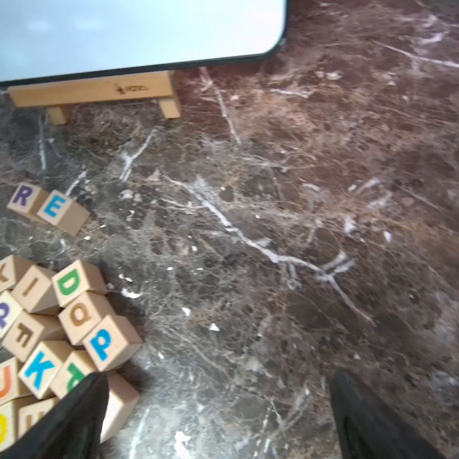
Query: To reach the wooden easel from the image centre, should the gripper move towards or away from the image's left edge?
Result: Towards.
Query: Is the claim 'the wooden easel is not on the right side of the photo' correct?
Result: Yes.
Query: With y growing downward, would a filter keeping objects whose y is greater than the y of the block at (89, 308) keep the wooden easel?
Result: No.
Query: If the block at (89, 308) were dragged vertically to the bottom of the photo, would the bottom-right quarter contain it?
Result: No.
Query: A caption banner slides in from one edge of the photo. From which edge, top or bottom, must it come to cover the block at (89, 308) before the wooden easel?
Result: Bottom.
Query: Pushed sideways the long way to the frame's border, which border does the block at (89, 308) hit, left or right?
Result: Right.
